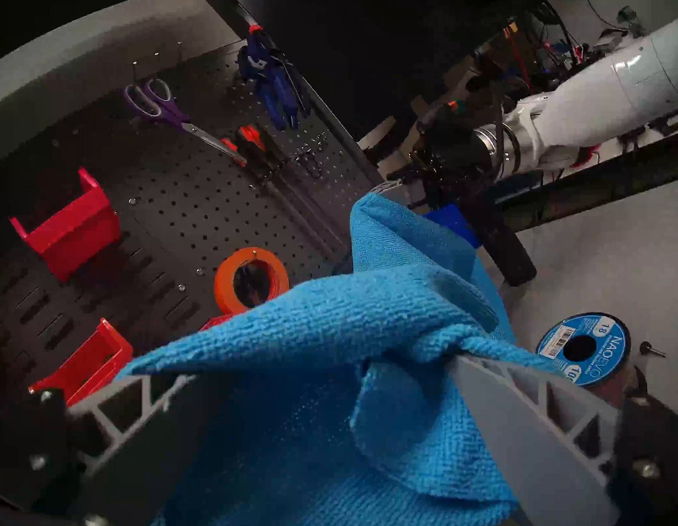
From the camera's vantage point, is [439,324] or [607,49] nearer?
[439,324]

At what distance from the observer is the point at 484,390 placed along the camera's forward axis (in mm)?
83

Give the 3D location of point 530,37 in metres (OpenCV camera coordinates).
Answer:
(0.855, -1.012, 1.232)

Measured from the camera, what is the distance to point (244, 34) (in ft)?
2.289

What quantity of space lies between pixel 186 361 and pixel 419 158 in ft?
1.175

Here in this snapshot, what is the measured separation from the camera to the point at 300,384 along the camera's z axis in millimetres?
106

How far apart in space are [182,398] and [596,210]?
74.1 cm

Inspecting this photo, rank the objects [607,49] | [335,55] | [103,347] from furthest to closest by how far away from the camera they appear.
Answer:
[607,49] → [335,55] → [103,347]

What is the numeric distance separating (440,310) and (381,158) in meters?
0.710

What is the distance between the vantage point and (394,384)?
10.1 cm

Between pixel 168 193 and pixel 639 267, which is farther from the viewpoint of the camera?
pixel 168 193

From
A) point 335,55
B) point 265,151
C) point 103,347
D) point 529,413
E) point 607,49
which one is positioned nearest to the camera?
point 529,413

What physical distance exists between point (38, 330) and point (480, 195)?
0.688m

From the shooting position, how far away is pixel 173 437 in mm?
72

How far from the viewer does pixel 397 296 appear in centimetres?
10.3

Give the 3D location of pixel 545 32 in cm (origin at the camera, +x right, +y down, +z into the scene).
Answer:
(107.3, -120.3, 140.6)

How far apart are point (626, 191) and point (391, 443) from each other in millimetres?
818

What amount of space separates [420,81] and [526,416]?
51.2cm

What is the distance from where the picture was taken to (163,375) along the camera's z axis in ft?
0.267

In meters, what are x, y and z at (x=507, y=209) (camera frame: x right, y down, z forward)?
(0.474, -0.150, 0.867)

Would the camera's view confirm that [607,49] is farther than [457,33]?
Yes

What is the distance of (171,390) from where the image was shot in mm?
75

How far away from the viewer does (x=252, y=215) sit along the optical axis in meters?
0.580
